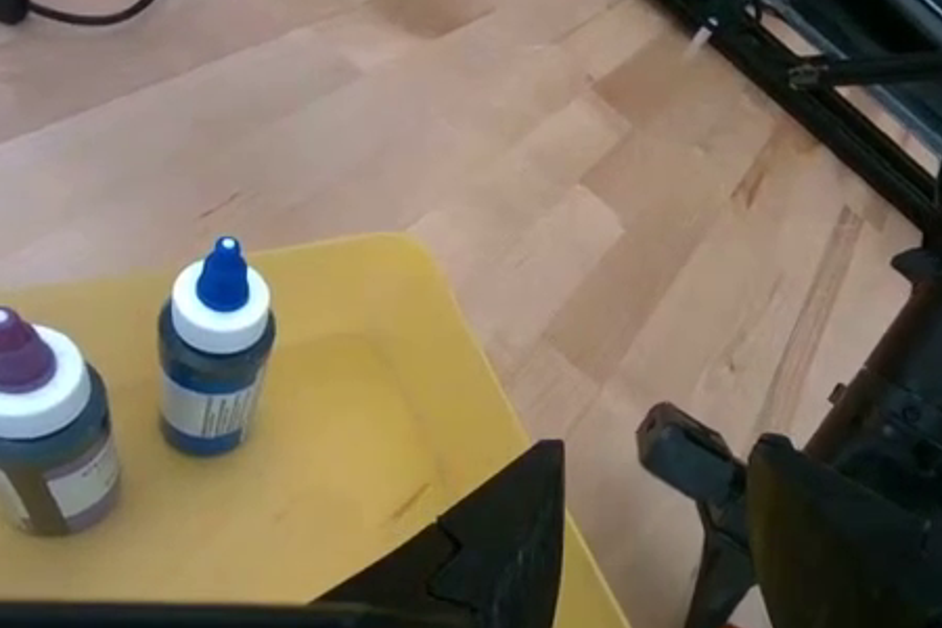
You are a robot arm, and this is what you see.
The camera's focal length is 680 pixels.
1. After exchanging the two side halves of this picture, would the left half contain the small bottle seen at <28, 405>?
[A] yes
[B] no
B
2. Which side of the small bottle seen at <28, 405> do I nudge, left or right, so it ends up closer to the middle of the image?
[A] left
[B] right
A
